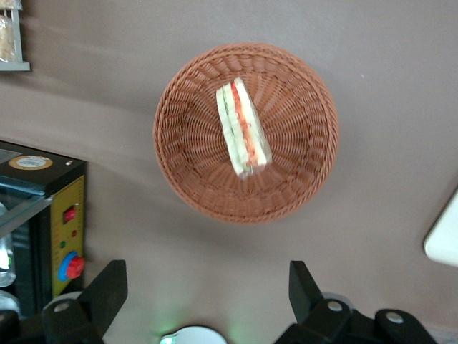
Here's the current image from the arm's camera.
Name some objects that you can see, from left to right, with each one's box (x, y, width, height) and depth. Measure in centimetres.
- black and yellow machine: [0, 141, 86, 176], 42.2 cm
- brown wicker basket: [153, 43, 185, 181], 45.9 cm
- wrapped sandwich: [216, 77, 56, 101], 38.1 cm

